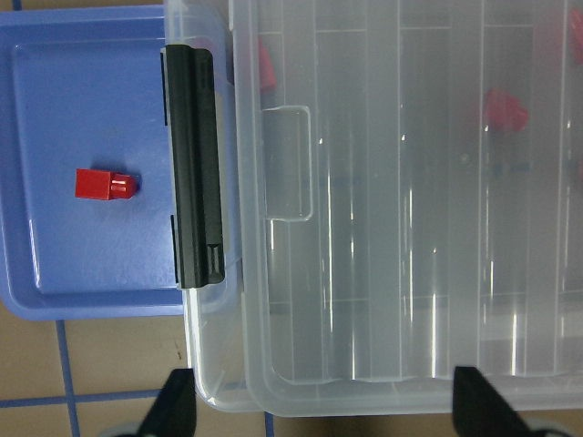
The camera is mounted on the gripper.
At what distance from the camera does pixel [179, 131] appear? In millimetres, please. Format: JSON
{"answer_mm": 308}

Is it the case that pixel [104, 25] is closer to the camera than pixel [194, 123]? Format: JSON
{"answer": false}

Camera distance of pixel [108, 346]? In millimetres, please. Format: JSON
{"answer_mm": 502}

